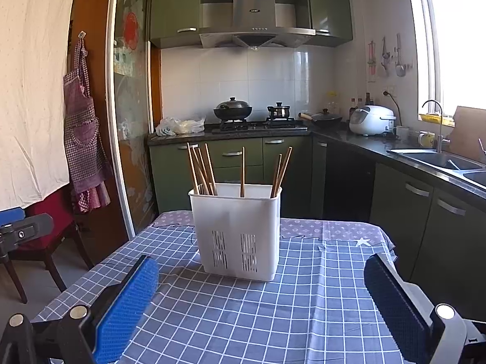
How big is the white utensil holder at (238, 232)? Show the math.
Actual size: about 16.3 cm
Edges: (232, 275), (235, 183)
Size in the image = sqrt((235 - 232)^2 + (275 - 183)^2) = 92 px
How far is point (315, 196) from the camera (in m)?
2.011
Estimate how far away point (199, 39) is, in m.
1.904
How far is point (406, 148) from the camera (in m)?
1.177
